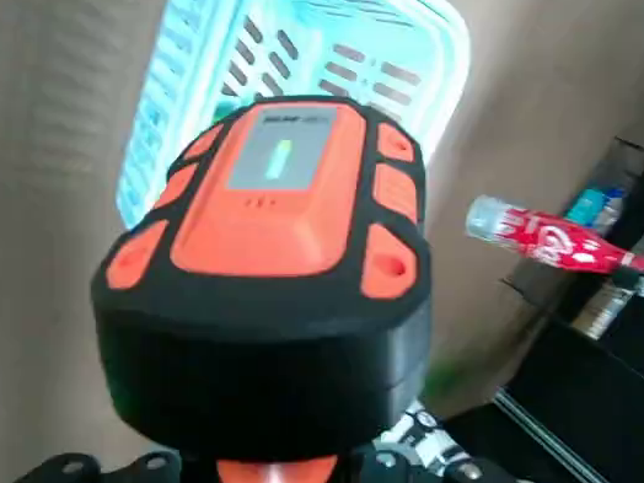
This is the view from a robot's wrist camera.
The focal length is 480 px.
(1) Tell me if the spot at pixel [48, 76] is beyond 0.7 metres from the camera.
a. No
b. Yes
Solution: a.
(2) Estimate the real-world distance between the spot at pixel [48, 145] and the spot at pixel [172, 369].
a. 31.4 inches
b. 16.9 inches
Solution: b.
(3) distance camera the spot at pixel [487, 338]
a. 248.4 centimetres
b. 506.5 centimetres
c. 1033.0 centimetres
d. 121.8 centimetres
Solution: d.
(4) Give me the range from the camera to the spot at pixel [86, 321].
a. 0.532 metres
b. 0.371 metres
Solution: a.
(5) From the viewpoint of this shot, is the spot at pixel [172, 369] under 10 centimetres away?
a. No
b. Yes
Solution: b.
